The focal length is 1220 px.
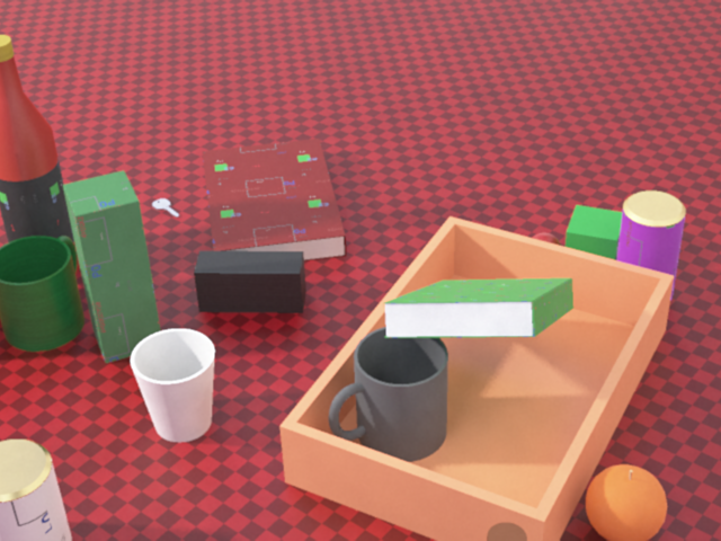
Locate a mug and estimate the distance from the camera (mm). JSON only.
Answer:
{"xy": [41, 302], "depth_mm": 1305}

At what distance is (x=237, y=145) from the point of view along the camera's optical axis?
1680 millimetres

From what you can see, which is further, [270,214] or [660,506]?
[270,214]

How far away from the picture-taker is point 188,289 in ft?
4.673

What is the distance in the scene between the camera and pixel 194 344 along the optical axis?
1225mm

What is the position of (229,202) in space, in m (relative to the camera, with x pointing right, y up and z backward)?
(-0.163, 0.085, -1.513)

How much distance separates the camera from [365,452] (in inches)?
43.30

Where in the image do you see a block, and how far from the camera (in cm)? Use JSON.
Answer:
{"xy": [250, 282], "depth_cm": 135.8}

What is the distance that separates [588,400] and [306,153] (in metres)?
0.545

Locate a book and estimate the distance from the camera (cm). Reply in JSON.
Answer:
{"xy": [274, 200], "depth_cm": 151.4}

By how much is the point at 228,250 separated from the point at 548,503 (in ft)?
1.806

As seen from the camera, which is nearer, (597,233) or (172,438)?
(172,438)

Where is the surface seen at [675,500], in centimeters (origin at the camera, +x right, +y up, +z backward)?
(29.4, -21.5, -114.2)

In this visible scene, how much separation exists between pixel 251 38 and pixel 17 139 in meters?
0.693

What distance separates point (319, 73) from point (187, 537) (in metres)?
0.905

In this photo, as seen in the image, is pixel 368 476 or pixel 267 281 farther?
pixel 267 281

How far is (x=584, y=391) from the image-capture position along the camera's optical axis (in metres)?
1.261

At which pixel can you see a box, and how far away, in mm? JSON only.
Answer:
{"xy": [113, 262], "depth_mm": 1253}

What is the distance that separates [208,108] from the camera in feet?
5.794

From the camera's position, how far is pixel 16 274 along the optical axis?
1372 millimetres

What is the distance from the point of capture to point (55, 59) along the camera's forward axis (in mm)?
1908
